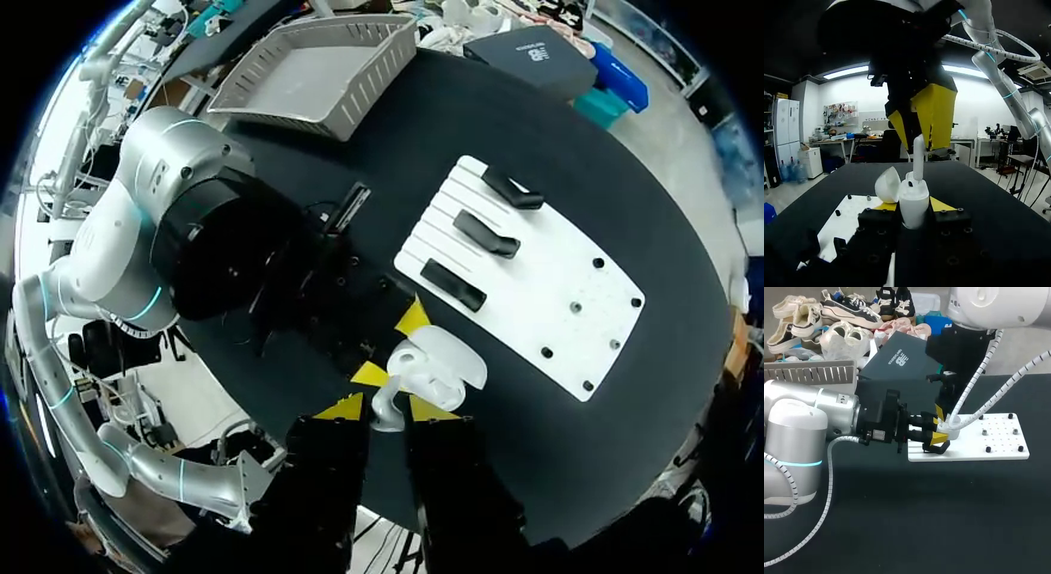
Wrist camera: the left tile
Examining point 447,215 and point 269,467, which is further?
point 269,467

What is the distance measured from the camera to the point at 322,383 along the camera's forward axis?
0.324m

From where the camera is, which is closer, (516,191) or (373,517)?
(516,191)

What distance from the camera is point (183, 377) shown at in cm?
158.1

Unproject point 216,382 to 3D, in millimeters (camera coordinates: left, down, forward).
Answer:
(1197, 572, 1409)

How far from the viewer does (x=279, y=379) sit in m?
0.345

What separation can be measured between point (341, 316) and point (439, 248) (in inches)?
6.26

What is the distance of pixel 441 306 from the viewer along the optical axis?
0.275 meters

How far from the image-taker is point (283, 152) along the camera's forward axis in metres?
0.324

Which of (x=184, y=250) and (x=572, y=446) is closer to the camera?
(x=184, y=250)

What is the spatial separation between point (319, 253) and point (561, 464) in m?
0.400

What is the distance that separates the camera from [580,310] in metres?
0.213

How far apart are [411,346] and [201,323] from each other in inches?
18.09

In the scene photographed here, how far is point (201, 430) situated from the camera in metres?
1.576

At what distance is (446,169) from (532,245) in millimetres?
133

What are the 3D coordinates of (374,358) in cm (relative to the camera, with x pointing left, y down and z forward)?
(0.7, 3.4, 14.6)

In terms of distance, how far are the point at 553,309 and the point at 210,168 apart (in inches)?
13.17

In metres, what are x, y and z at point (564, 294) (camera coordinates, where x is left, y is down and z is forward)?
(-0.196, -0.008, 0.228)

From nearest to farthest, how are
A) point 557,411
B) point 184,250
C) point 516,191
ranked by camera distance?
point 184,250 < point 516,191 < point 557,411

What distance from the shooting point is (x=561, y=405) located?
0.239 m

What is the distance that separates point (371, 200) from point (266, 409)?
0.362m

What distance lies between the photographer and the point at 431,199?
27.0cm

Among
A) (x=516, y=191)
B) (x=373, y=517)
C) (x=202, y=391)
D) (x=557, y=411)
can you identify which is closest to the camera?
(x=516, y=191)
